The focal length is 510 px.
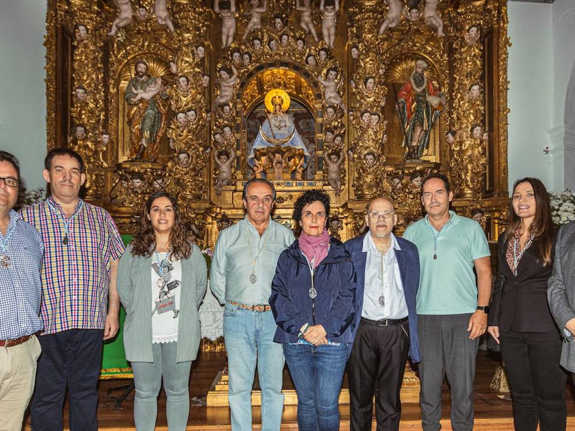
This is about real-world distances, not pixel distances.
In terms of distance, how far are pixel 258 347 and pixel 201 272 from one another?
1.90 ft

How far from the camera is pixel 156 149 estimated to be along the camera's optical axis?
7.41 metres

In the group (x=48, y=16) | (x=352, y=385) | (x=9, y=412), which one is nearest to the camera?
(x=9, y=412)

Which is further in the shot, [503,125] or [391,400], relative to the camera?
[503,125]

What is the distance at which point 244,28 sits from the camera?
7515 millimetres

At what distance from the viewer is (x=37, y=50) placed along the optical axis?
24.0 ft

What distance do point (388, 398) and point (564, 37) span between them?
6586 millimetres

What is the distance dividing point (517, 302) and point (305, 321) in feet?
3.99

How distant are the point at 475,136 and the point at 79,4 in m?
5.78

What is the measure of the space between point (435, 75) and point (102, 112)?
191 inches

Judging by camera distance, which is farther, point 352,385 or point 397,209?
point 397,209

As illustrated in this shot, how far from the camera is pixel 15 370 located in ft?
8.14

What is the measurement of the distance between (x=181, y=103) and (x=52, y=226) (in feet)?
14.7

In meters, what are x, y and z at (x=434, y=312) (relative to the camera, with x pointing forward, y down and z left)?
(3.04, 0.59, -0.89)

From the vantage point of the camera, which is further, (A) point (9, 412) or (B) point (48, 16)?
(B) point (48, 16)

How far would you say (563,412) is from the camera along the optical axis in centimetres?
278

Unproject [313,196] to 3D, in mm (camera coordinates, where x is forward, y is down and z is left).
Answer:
(2987, -111, -152)

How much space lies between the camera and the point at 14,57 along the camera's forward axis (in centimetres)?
726

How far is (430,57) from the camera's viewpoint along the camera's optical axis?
24.5ft

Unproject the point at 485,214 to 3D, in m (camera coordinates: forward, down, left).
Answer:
(6.88, -0.02, -2.70)

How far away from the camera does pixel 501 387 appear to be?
434 cm

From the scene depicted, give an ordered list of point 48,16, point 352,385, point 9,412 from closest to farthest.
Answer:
point 9,412 < point 352,385 < point 48,16

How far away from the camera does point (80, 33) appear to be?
708cm
